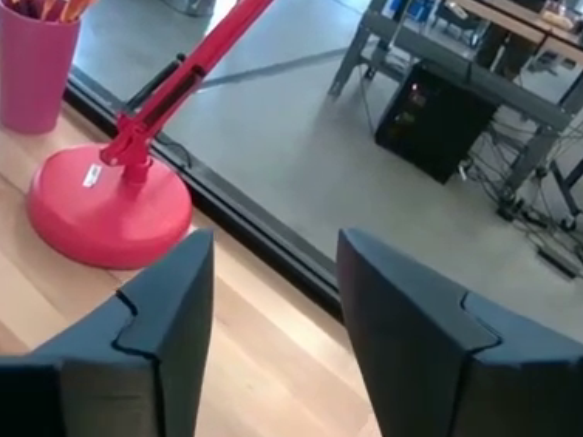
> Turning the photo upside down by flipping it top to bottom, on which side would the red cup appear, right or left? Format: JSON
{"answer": "left"}
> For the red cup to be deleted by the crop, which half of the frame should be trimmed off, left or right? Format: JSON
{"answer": "left"}
